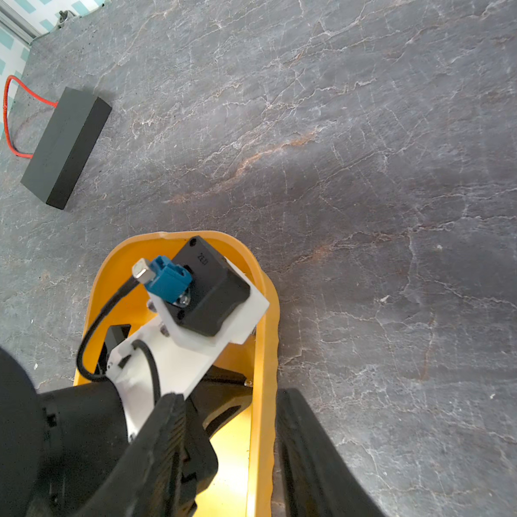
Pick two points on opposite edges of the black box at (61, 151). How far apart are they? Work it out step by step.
Real size ≈ 15.9 cm
Edges: (39, 198), (90, 94)
Size in the image = √((90 - 39)² + (198 - 94)²) = 116 px
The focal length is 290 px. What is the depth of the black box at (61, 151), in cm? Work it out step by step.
Distance = focal length × real size / size in the image = 290 × 15.9 / 116 = 39.8 cm
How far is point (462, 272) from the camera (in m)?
0.191
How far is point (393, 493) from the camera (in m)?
0.181
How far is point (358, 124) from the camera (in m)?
0.247
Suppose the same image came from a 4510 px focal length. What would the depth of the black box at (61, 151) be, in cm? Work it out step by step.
Distance = focal length × real size / size in the image = 4510 × 15.9 / 116 = 618.2 cm
